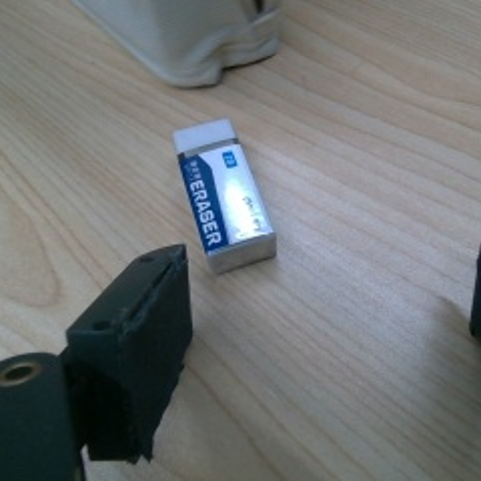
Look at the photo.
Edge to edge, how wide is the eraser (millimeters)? about 17 mm
